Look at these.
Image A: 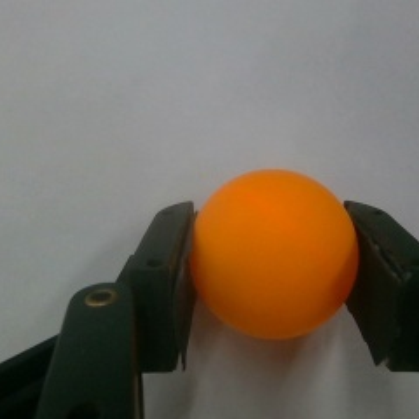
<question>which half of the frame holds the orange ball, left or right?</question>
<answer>right</answer>
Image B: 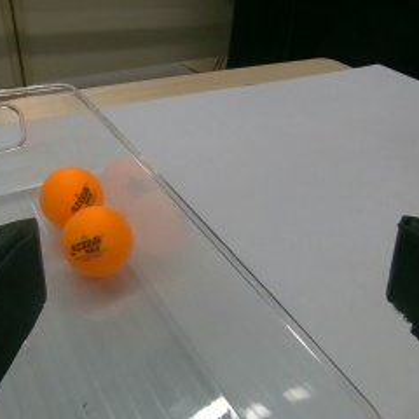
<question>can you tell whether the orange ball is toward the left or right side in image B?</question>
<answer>left</answer>
